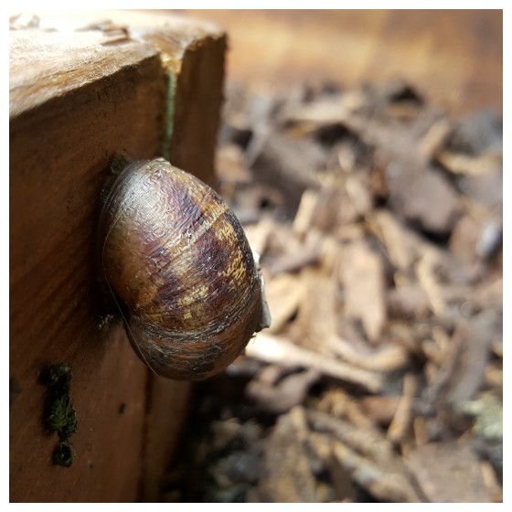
Prompt: Which is the closer of the two, the snail shell located at 179,271 or the wood chip located at 309,360?
Response: snail shell

Prompt: The length of the snail shell located at 179,271 is what (m)? Number only.
Response: 0.032

Prompt: I'd like to know the distance between the wood chip located at 309,360 and the snail shell located at 179,271. Use m. Number only.
Response: 0.109

